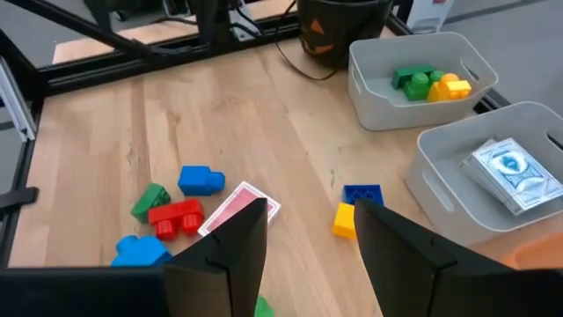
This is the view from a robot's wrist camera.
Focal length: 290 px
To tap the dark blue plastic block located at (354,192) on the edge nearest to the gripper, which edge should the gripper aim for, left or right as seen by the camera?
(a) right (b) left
(b)
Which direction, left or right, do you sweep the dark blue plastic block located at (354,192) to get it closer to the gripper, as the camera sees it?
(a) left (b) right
(a)
